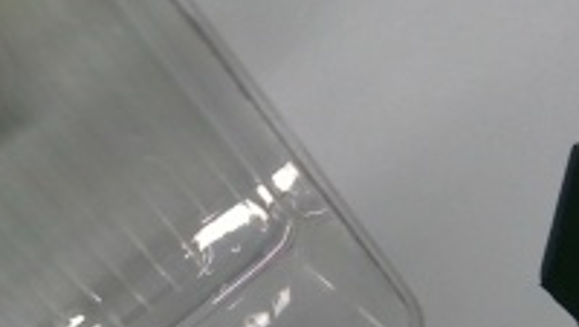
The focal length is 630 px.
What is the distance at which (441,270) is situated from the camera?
0.211 m

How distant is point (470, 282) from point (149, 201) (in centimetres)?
11.0

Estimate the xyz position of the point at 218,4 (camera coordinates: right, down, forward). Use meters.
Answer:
(-0.020, -0.043, 0.174)

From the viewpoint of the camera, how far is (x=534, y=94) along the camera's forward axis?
0.686 feet

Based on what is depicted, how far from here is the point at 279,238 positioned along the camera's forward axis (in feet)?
0.629

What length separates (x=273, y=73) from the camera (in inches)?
7.18

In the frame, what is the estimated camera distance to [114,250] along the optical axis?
0.177 meters

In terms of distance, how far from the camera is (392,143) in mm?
197

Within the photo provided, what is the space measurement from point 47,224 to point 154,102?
46 mm

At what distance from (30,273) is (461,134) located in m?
0.137

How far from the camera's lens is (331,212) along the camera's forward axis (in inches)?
7.70

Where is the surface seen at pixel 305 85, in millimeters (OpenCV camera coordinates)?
(4, -22, 186)

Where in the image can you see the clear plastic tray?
[175,290]

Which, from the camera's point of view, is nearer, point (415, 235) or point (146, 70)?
point (146, 70)

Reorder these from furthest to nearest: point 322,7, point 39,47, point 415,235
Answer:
point 415,235 > point 322,7 > point 39,47

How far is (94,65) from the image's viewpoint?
0.545 ft

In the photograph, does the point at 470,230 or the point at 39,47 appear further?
the point at 470,230
